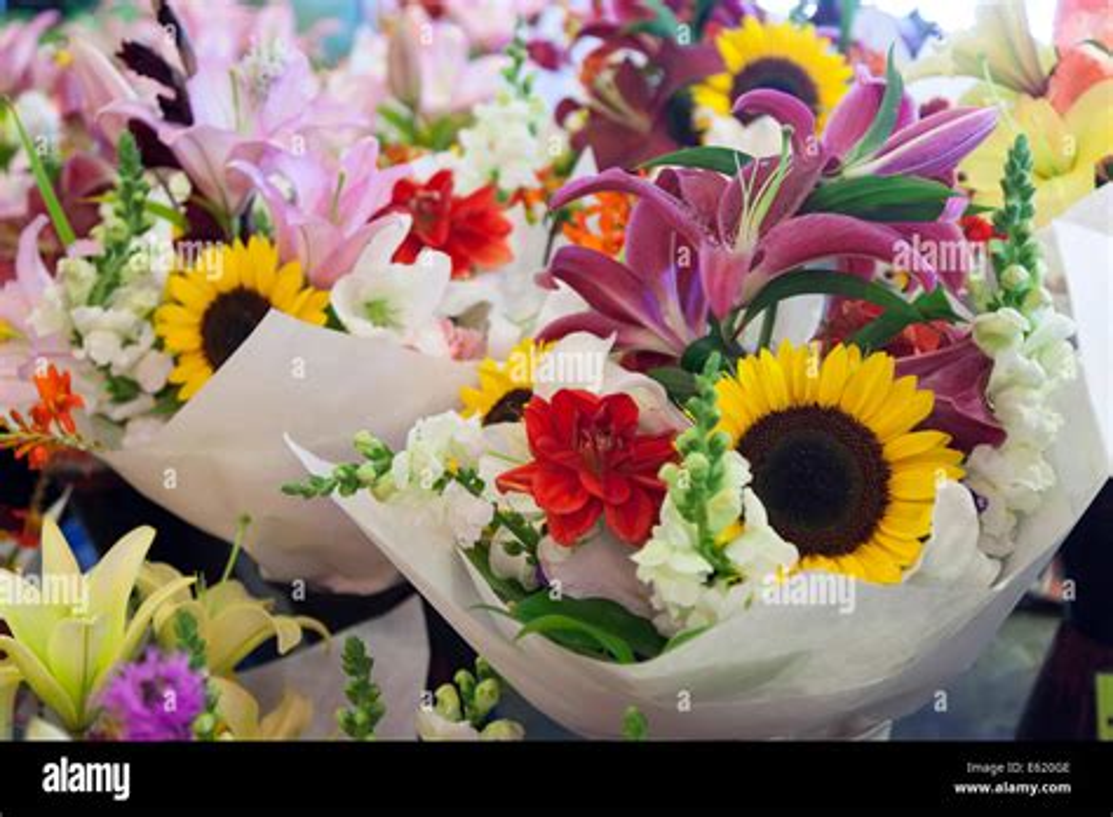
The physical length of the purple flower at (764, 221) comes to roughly 25.4 cm.
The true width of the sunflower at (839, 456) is 12.9 cm.
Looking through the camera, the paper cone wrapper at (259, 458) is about 125.8 cm away.
